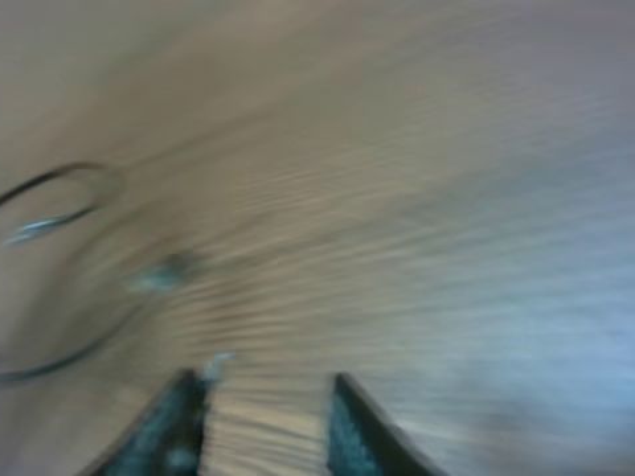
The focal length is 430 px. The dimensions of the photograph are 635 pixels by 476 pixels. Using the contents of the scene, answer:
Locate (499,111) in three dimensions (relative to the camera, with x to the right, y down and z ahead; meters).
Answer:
(0.090, -0.063, 0.223)

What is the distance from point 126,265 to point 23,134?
0.477 meters

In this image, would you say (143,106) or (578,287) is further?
(143,106)

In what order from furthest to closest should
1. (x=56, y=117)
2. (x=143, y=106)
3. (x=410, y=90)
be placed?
1. (x=56, y=117)
2. (x=143, y=106)
3. (x=410, y=90)

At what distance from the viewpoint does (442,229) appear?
218mm

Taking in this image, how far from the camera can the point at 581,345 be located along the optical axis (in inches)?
6.81

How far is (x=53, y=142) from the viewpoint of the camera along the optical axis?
56.5 cm

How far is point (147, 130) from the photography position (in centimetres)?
41.9

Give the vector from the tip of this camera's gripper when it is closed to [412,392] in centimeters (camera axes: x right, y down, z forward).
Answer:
(5.2, 3.5, 10.5)

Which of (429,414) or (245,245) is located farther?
(245,245)

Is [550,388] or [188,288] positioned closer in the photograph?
[550,388]

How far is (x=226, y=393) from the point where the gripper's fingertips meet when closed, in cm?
17.7

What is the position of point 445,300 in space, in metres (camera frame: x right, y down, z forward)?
(0.058, 0.029, 0.206)

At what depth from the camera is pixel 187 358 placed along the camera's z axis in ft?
0.925

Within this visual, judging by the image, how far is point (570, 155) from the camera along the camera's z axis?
0.198 m

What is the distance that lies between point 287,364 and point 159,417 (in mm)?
175

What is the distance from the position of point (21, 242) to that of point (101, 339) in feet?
0.878

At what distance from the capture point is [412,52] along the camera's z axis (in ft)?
0.874

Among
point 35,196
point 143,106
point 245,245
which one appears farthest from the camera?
point 35,196

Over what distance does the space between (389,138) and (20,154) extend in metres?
0.641

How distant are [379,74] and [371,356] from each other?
0.566 ft

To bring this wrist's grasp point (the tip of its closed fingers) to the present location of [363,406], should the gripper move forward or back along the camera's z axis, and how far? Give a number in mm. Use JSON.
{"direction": "back", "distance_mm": 18}

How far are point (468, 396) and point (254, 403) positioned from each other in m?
0.117

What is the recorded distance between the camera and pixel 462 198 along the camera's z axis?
0.716ft

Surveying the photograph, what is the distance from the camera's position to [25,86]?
553 millimetres

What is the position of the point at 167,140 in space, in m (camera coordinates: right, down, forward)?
(-0.141, -0.091, 0.391)

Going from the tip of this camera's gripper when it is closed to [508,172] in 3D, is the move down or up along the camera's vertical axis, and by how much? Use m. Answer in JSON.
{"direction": "up", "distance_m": 0.065}
